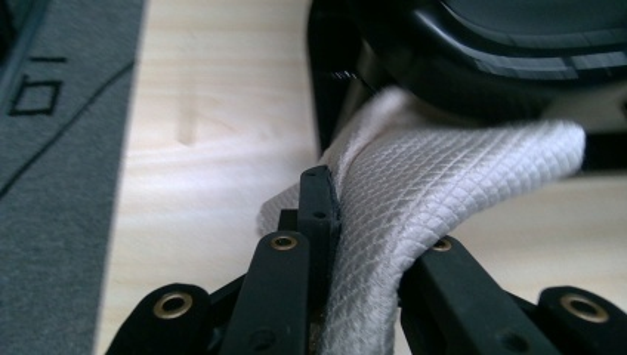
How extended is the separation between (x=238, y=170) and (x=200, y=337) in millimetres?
131

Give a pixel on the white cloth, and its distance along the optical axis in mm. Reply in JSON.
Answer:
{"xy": [413, 193], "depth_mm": 74}

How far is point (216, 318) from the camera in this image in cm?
6.4

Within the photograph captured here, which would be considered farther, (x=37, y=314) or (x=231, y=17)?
(x=37, y=314)

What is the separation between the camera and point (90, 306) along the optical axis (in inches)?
27.41

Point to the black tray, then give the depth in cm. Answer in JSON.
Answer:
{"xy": [518, 51], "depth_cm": 8.9}

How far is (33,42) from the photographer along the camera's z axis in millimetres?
973

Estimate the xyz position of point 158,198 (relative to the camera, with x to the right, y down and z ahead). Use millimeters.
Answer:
(-81, 11, 168)

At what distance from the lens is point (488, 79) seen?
9.0 centimetres

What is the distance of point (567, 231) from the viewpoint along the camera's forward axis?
186mm

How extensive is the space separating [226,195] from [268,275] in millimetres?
117

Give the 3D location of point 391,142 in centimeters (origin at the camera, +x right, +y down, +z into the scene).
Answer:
(2.1, -0.9, 8.5)

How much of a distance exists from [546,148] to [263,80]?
16.8 centimetres

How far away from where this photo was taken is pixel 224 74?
0.206 m

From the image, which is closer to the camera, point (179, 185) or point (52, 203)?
point (179, 185)

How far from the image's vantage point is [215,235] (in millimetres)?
163

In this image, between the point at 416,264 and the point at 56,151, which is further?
the point at 56,151

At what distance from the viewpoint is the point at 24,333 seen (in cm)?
66.5

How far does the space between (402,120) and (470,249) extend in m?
0.121
